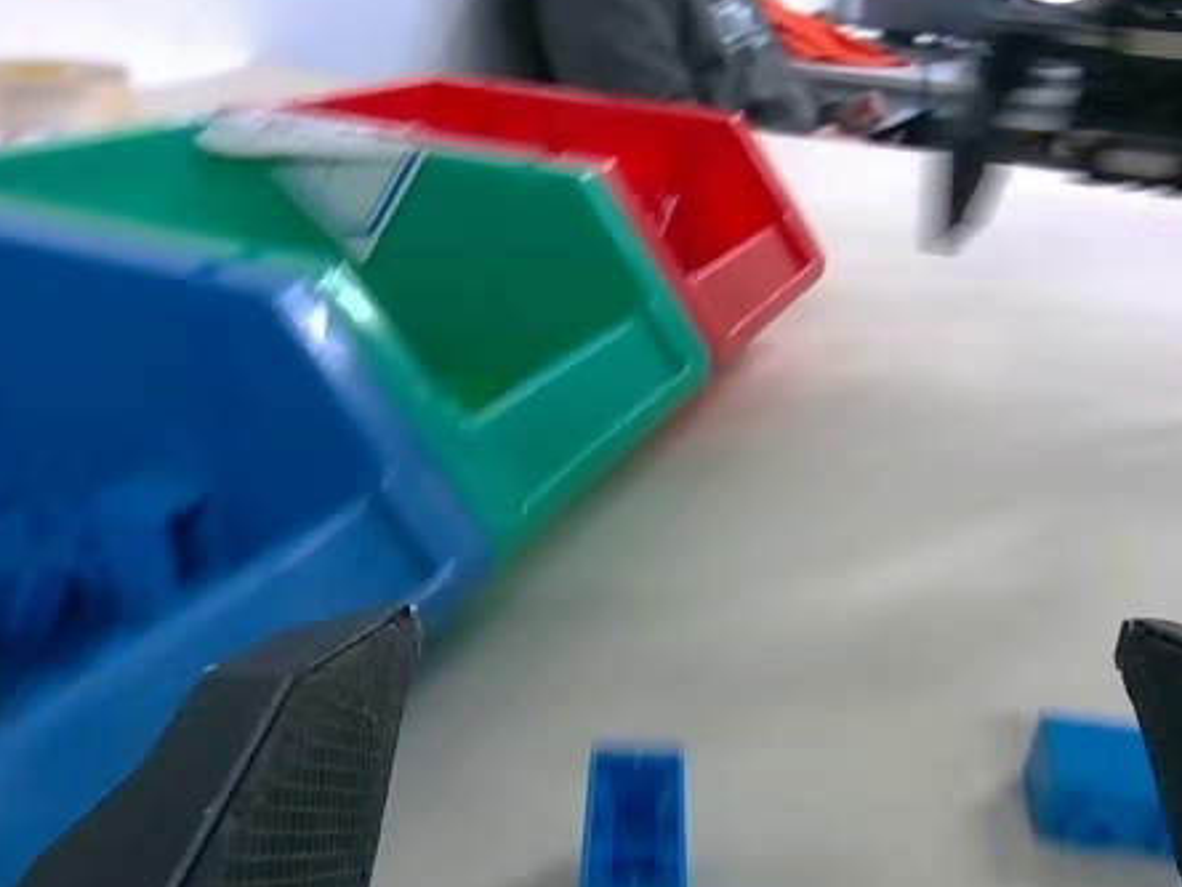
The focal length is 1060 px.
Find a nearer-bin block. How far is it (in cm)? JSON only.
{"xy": [634, 853], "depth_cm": 16.5}
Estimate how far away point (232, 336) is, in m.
0.197
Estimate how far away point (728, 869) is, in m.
0.187
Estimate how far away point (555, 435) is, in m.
0.242
